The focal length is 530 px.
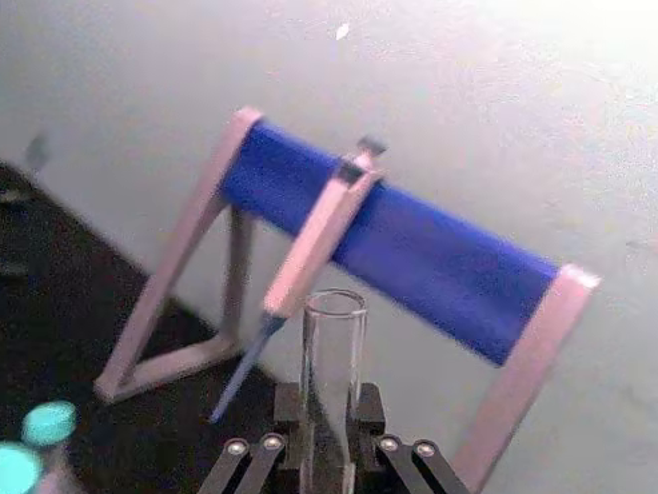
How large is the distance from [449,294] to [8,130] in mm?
833

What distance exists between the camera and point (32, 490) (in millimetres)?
231

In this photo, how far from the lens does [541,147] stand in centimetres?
41.4

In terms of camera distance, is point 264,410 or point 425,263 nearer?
point 425,263

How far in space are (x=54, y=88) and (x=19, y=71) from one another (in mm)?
106

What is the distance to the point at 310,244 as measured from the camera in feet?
1.163

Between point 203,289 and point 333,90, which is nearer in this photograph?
point 333,90

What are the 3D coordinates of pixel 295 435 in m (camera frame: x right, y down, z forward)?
(-0.009, 0.051, 0.143)

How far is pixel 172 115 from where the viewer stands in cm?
63.4

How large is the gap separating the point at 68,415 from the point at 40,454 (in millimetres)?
22

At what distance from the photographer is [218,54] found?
1.917 feet

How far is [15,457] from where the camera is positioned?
9.31 inches

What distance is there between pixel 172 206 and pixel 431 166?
34.1cm

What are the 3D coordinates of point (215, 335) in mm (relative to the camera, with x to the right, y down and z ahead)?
(-133, 103, 611)

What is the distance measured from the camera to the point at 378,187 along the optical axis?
1.220 feet

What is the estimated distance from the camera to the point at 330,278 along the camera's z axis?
53.0cm

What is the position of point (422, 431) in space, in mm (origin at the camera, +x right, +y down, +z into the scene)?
(86, 172, 497)

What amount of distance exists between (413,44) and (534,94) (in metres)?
0.115

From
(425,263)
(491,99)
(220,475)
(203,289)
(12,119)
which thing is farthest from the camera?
(12,119)

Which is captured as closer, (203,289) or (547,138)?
(547,138)

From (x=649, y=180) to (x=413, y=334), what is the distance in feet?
0.739

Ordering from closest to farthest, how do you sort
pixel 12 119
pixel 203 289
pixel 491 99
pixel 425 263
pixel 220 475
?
1. pixel 220 475
2. pixel 425 263
3. pixel 491 99
4. pixel 203 289
5. pixel 12 119

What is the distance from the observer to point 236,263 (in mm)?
520
